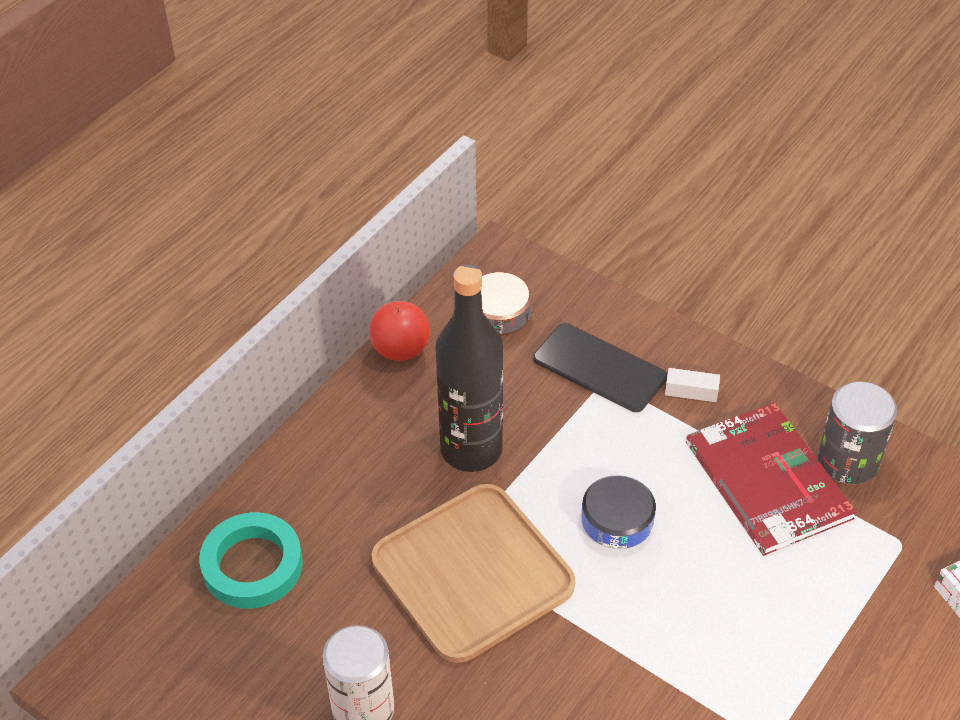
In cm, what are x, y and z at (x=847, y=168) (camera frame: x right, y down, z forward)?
(76.3, -39.8, 308.7)

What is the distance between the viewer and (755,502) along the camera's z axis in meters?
1.736

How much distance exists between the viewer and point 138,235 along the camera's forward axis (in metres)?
2.976

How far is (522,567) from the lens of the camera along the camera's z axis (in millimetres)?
1693

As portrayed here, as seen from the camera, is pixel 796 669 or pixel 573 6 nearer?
pixel 796 669

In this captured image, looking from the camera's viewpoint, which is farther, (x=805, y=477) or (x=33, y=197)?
(x=33, y=197)

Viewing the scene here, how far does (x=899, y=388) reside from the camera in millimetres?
2699

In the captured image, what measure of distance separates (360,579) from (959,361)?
4.868 ft

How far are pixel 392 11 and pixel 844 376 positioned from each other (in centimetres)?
141.4

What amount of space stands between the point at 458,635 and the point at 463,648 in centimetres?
1.7

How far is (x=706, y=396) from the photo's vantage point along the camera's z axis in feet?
6.068

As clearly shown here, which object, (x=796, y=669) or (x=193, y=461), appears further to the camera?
(x=193, y=461)

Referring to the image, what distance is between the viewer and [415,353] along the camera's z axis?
1.877 metres

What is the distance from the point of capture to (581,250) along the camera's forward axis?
2937mm

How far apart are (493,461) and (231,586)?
34.7 centimetres

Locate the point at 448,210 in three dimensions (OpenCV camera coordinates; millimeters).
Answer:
(-43, -204, 2025)

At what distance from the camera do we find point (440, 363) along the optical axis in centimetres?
166.4
